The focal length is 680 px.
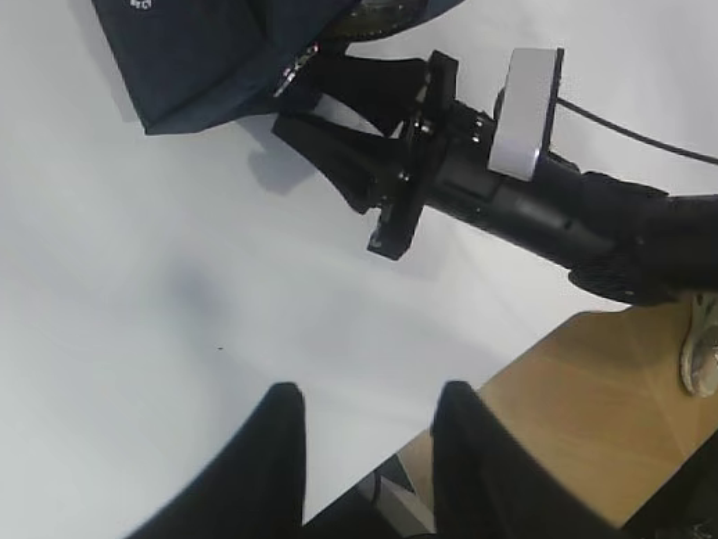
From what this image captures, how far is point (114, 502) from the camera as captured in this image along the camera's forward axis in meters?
0.382

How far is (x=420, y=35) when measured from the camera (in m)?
0.474

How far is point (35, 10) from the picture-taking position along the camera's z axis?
0.382 meters

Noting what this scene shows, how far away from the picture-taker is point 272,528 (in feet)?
0.271

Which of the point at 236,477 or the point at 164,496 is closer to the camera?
the point at 236,477

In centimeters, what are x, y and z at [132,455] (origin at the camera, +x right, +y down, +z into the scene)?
(-12.7, 10.4, 38.9)

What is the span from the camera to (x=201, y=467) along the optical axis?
407 millimetres

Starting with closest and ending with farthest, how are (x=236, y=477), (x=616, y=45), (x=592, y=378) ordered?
(x=236, y=477) → (x=616, y=45) → (x=592, y=378)

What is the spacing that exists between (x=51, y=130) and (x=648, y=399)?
4.637ft

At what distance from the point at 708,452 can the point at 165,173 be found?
396 mm

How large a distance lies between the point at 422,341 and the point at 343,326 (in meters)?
0.066

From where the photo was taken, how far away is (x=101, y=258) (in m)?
0.390

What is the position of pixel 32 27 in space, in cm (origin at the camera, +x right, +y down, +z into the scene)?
(-18.2, -13.5, 38.0)

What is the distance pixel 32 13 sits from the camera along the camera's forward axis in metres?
0.381

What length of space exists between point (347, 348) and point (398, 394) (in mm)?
52

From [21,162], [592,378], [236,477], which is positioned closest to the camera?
[236,477]

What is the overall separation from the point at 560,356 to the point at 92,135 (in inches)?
45.84

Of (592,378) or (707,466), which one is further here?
(592,378)

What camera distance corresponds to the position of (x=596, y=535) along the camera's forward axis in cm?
7.5

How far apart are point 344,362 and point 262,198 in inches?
4.82

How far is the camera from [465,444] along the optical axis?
9.5cm

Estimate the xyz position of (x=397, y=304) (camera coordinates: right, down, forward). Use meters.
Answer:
(0.027, 0.025, 0.487)

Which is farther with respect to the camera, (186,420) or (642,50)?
(642,50)
